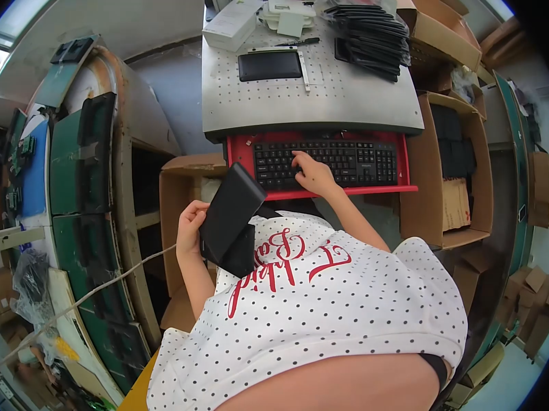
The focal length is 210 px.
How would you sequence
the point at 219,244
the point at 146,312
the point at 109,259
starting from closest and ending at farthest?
the point at 219,244
the point at 109,259
the point at 146,312

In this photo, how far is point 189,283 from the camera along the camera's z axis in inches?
14.83

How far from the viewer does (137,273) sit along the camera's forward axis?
62.7 centimetres

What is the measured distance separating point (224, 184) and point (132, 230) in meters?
0.550

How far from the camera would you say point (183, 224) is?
369 millimetres

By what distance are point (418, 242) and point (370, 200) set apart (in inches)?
41.76

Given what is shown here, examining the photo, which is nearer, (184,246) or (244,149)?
(184,246)

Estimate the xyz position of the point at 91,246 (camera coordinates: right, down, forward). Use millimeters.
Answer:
(-584, 128, 477)

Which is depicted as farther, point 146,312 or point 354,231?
point 146,312

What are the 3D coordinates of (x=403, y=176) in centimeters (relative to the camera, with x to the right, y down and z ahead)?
(42.7, -10.0, 59.4)

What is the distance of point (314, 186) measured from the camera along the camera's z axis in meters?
0.456

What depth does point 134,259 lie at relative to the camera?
630 millimetres

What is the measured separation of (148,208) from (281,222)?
2.367 m

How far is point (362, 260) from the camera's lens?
0.871ft

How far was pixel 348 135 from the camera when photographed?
57.7 centimetres

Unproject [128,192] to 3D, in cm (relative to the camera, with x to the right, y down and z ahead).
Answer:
(-52.1, -5.2, 62.3)

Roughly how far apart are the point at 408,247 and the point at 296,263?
7.50 inches

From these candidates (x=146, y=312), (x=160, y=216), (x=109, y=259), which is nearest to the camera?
(x=109, y=259)

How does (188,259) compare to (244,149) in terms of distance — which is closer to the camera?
(188,259)

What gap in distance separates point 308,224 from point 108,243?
0.590 meters

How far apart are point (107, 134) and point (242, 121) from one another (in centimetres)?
43.8

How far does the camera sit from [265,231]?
0.389 metres

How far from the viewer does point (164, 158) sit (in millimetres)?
2303
